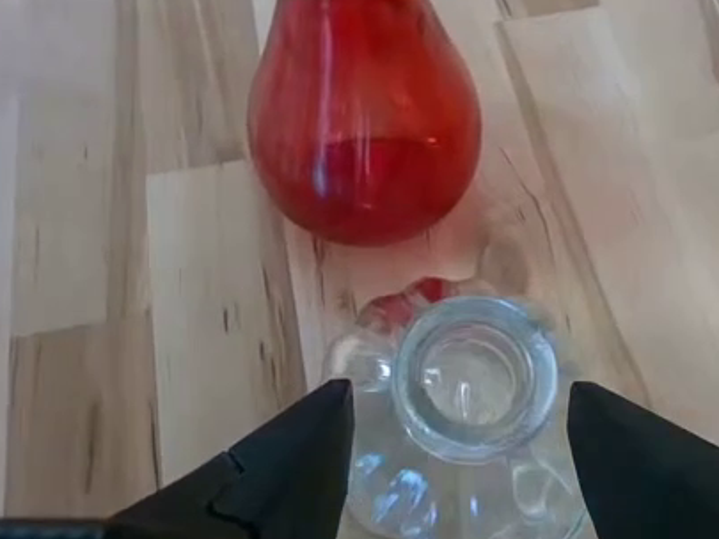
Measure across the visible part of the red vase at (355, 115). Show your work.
Real size ≈ 6.4 cm
Endpoints: (249, 115), (480, 115)
Size in pixels = 480 − 249 = 231 px
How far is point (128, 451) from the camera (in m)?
0.17
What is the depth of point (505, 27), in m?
0.22
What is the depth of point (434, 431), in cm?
13.3
